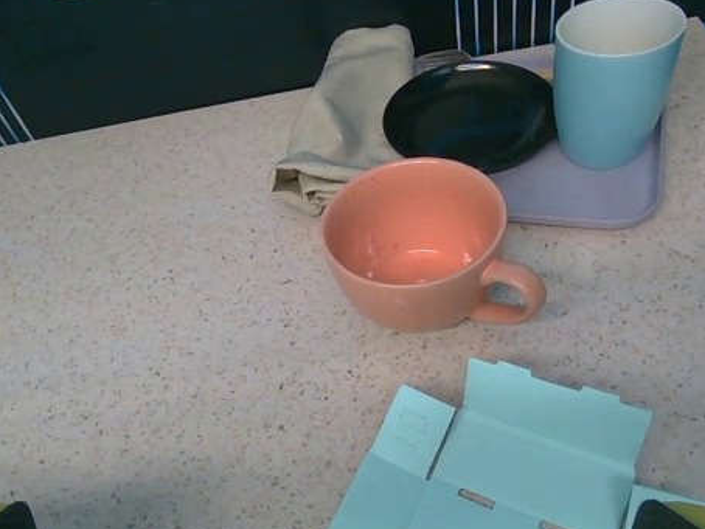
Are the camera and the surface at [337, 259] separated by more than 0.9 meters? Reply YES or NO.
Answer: NO
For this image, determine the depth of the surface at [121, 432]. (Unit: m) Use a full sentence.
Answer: The surface at [121, 432] appears at a camera distance of 0.406 meters.
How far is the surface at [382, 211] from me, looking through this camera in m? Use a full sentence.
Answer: The z-distance from the camera to the surface at [382, 211] is 0.431 meters.
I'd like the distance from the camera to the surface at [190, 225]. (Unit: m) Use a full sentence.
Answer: In this image, the depth of the surface at [190, 225] is roughly 0.547 meters.
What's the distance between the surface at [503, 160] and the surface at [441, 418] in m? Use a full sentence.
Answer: Measured in 3D, the distance from the surface at [503, 160] to the surface at [441, 418] is 0.233 meters.
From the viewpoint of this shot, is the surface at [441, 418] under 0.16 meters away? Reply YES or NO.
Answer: NO
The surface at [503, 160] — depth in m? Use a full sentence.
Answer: The distance from the camera to the surface at [503, 160] comes out to 0.497 meters.
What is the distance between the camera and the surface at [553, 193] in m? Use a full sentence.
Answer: Measured from the camera, the surface at [553, 193] is 0.478 meters away.
